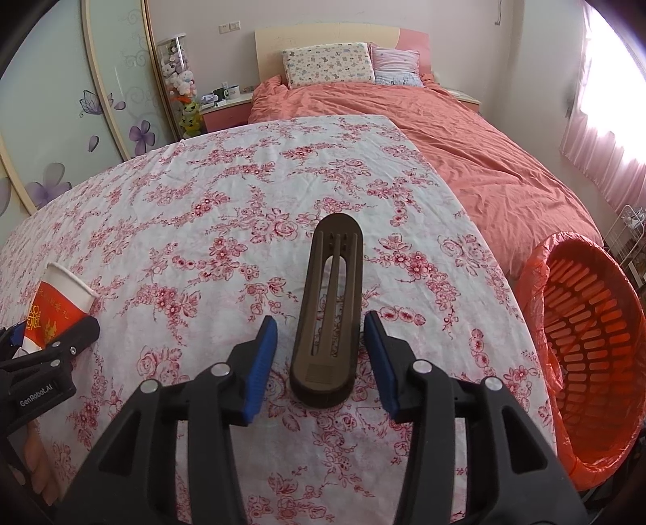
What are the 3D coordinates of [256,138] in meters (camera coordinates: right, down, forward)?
(-0.084, -0.162, 0.285)

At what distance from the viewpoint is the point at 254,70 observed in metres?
1.549

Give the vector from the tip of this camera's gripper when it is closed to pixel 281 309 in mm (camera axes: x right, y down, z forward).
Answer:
(-24, -11, 6)

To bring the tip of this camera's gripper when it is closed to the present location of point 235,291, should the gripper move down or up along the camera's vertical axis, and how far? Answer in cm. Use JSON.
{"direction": "up", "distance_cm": 2.0}

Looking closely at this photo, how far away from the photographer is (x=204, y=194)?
0.213 metres

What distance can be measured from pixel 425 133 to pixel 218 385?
1151 mm

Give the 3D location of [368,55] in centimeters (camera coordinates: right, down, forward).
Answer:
(36.6, -161.8, 139.5)

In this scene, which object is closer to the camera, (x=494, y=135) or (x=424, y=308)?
(x=424, y=308)

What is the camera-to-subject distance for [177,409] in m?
0.060

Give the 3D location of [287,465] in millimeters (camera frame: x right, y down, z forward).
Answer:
(-15, 91, 84)

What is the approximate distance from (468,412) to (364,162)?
22.7 cm

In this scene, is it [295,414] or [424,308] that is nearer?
[295,414]

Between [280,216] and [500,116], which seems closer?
[280,216]

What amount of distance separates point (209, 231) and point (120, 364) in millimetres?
120

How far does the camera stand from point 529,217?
1.755 feet

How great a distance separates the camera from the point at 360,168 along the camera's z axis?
0.734 feet

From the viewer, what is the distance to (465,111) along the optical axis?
1.208 m

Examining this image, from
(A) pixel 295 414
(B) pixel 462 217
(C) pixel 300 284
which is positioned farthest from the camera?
(B) pixel 462 217

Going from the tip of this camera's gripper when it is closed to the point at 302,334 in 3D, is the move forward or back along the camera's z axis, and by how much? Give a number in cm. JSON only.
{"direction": "back", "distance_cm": 1.9}

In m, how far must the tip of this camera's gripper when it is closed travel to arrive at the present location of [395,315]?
0.040

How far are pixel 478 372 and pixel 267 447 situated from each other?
0.113 m

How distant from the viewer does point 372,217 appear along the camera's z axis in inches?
7.05

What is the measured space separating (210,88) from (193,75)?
212 mm

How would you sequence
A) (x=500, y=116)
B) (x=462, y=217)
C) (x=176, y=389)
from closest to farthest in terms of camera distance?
(x=176, y=389) < (x=462, y=217) < (x=500, y=116)

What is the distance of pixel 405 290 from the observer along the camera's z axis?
0.460 ft

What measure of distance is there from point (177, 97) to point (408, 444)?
2.326 metres

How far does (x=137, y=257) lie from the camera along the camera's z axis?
16.7cm
